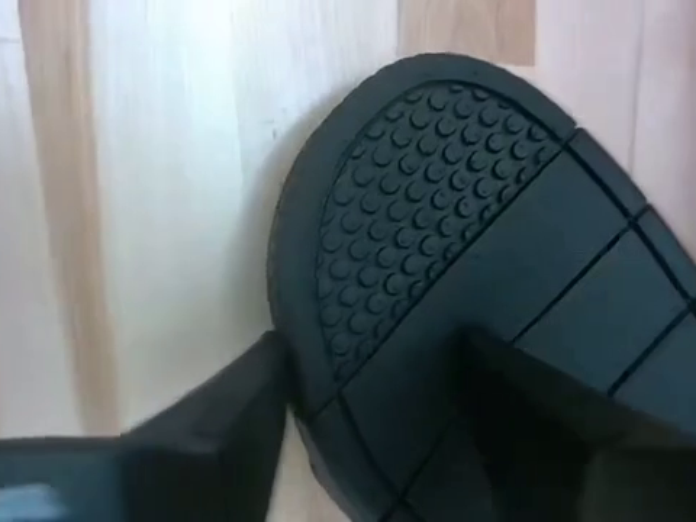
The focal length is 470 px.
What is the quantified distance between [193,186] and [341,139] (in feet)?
0.10

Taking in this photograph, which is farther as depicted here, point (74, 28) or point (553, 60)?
point (553, 60)

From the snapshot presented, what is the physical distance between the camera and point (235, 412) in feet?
0.21

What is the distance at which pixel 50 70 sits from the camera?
0.08 metres

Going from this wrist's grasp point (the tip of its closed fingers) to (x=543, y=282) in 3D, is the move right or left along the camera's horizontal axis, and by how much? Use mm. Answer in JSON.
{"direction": "right", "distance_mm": 37}

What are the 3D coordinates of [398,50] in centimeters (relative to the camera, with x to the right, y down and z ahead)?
(1.1, -4.7, 10.6)

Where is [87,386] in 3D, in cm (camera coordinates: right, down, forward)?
(-5.1, 2.4, 8.9)

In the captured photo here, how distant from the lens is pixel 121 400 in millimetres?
92

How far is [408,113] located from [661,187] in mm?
101

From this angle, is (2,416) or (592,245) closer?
(2,416)

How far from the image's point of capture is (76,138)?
0.269ft

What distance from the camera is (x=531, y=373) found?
81 mm

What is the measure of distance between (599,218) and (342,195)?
6.2 cm

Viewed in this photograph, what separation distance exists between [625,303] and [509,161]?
45mm

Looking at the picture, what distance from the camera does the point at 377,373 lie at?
0.316 feet

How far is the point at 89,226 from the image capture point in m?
0.09

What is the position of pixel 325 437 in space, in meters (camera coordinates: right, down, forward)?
(-0.005, 0.035, 0.093)

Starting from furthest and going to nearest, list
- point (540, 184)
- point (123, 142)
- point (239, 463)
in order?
point (540, 184)
point (123, 142)
point (239, 463)

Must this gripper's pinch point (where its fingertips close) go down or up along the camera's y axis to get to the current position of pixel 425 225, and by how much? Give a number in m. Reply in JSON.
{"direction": "up", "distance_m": 0.026}

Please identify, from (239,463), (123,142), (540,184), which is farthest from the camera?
(540,184)

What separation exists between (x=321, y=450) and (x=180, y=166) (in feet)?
0.20

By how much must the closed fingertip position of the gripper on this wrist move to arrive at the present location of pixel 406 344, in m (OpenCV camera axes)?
(0.005, -0.002, -0.011)

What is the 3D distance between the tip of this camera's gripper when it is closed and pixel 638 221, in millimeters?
69

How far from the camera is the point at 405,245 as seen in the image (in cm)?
9.6

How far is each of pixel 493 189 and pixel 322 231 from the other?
39 millimetres

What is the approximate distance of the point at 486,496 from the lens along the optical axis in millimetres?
103

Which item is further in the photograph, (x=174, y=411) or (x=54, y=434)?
(x=54, y=434)
